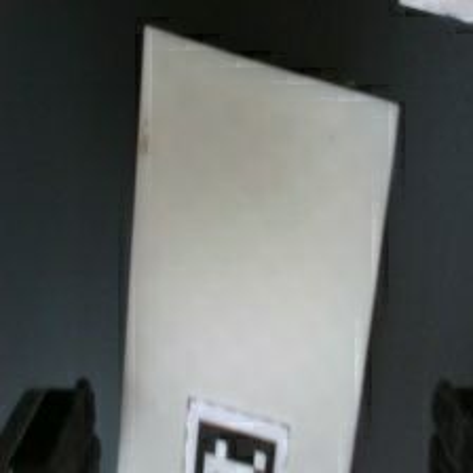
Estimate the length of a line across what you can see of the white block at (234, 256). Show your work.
Real span ~ 6.1 cm
Edge pixels: (131, 249), (377, 266)
Span in the image = sqrt((377 - 131)**2 + (266 - 249)**2) = 247 px
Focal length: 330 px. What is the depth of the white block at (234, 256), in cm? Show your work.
Depth = focal length * real span / span in the image = 330 * 6.1 / 247 = 8.1 cm
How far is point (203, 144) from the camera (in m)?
0.081
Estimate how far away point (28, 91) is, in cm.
10.7
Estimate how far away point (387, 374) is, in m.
0.116
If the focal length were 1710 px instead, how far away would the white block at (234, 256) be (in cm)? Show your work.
Depth = focal length * real span / span in the image = 1710 * 6.1 / 247 = 42.2 cm
